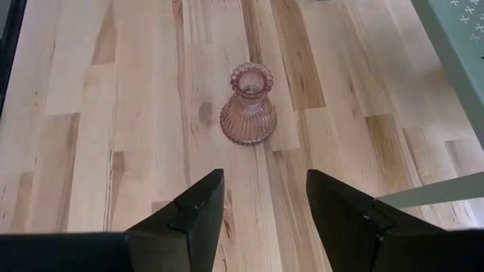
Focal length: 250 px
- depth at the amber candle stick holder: 10 in
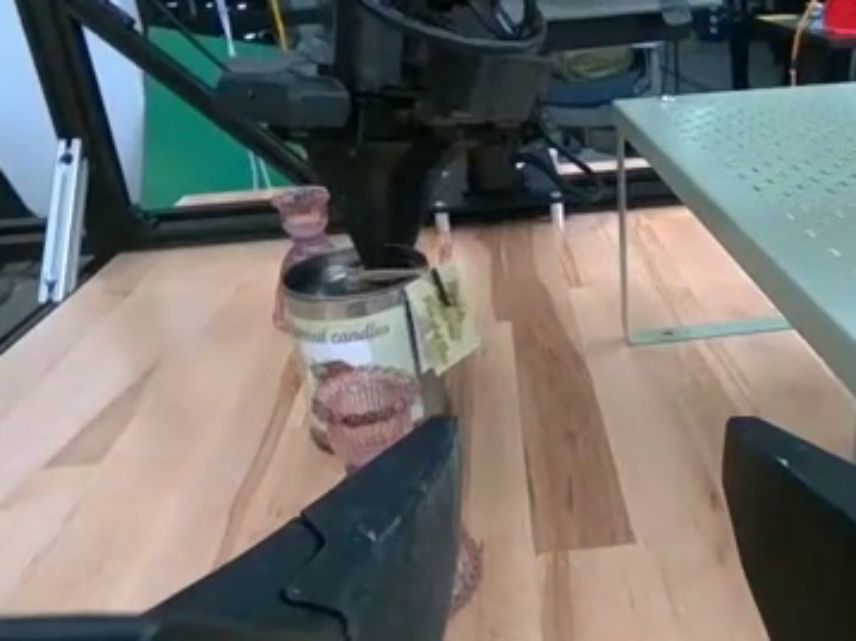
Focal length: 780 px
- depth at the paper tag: 16 in
